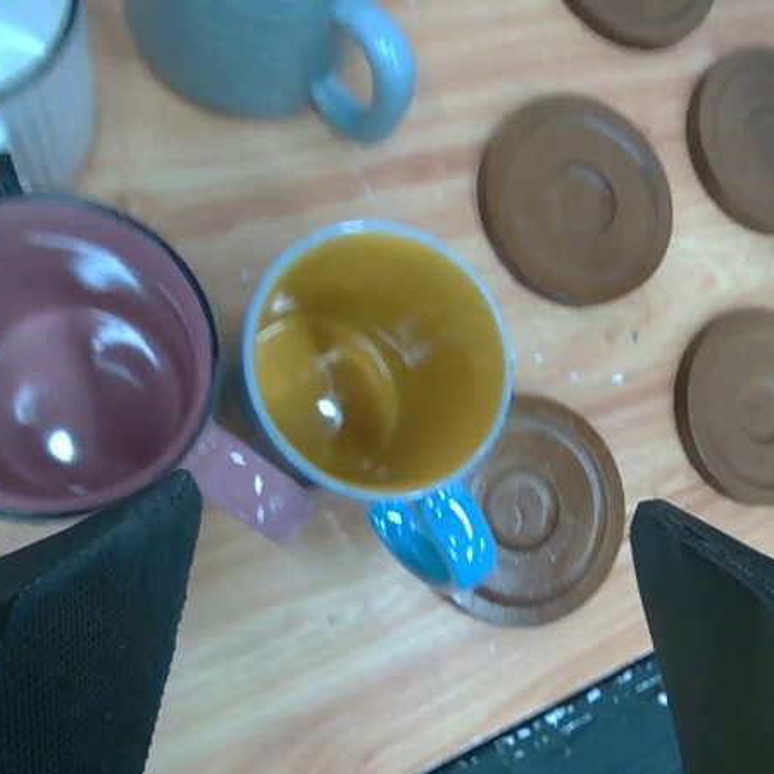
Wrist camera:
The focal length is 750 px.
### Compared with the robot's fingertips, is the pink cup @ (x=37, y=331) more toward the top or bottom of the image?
Top

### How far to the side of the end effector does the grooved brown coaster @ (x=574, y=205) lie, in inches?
3.0 inches right

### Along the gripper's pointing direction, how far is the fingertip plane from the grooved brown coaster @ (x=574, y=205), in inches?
9.8 inches

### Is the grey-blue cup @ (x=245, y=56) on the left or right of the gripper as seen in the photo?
Left

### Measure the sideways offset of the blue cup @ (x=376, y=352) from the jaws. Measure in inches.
0.8 inches left

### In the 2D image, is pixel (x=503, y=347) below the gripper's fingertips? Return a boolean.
False

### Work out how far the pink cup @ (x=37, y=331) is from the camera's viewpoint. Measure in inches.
11.6 inches

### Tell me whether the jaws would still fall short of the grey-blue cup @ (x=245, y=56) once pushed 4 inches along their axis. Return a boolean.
True

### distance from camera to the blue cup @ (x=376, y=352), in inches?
13.1 inches

